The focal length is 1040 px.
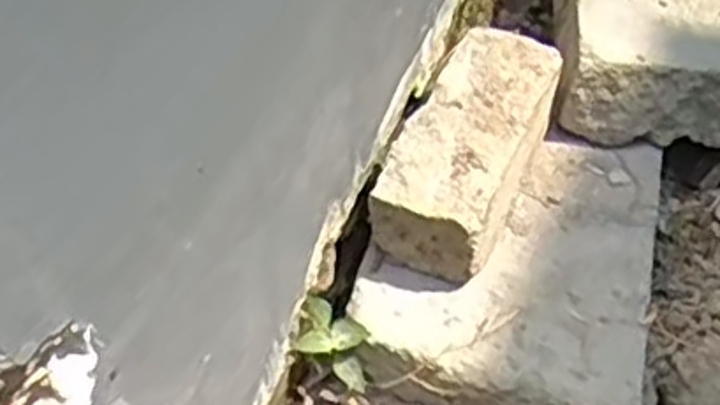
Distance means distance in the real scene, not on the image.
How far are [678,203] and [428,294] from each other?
0.924 feet

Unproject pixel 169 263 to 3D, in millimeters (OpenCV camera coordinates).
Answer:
(-81, 26, 459)

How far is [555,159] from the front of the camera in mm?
791

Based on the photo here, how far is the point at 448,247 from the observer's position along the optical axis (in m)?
0.667

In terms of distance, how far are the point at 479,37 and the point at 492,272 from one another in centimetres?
17.8

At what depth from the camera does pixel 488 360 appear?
665 mm

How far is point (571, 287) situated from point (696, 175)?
234mm

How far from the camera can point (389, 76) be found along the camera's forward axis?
28.79 inches

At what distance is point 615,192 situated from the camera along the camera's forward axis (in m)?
0.758

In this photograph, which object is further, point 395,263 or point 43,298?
point 395,263

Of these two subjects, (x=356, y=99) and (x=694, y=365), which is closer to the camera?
(x=356, y=99)

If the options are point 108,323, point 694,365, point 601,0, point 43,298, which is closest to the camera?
point 43,298

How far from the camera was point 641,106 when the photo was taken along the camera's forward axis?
2.561ft

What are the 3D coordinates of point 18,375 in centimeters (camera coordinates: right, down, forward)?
(-11.9, 6.1, 38.1)

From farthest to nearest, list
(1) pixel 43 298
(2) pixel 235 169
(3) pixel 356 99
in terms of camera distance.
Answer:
1. (3) pixel 356 99
2. (2) pixel 235 169
3. (1) pixel 43 298

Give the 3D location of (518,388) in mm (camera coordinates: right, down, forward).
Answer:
(101, 118, 658)

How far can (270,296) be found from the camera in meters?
0.593

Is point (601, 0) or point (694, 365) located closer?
point (694, 365)

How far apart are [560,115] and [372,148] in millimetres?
159

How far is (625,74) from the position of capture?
2.484 ft

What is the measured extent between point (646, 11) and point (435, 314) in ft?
1.035

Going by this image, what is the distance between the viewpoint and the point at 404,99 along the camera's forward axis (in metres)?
0.768

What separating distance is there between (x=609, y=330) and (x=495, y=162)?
13.5cm
